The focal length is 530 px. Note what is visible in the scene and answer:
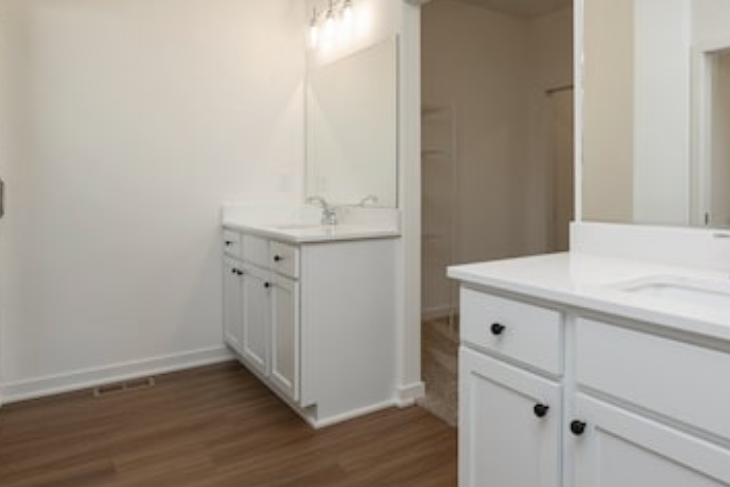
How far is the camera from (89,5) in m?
3.06

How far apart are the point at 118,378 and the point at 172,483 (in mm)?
1315

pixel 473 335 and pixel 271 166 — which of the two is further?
pixel 271 166

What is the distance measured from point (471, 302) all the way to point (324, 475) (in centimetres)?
112

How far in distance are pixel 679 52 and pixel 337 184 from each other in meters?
2.19

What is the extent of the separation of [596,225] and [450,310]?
9.52 feet

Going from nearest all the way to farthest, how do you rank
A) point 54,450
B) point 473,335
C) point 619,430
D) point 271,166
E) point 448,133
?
point 619,430, point 473,335, point 54,450, point 271,166, point 448,133

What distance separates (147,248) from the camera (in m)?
3.35

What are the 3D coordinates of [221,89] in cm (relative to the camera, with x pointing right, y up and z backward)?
(-87, 98, -341)

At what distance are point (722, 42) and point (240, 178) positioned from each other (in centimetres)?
286

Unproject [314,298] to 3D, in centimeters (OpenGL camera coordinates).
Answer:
(-21, -24, -254)

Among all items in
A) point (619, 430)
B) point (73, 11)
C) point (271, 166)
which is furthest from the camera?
point (271, 166)

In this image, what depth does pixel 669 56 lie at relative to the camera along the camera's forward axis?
1.40m

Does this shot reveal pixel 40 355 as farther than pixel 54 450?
Yes

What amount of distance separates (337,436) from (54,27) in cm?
258

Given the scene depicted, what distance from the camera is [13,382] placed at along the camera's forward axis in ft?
10.2

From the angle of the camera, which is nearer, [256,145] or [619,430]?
[619,430]

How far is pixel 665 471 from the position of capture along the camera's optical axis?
3.16ft

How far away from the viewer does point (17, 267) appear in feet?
10.1

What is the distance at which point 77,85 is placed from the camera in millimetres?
3079

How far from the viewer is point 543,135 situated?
4.46m

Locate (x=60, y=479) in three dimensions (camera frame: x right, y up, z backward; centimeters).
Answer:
(-112, -87, -230)

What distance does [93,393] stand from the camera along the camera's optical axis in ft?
10.4
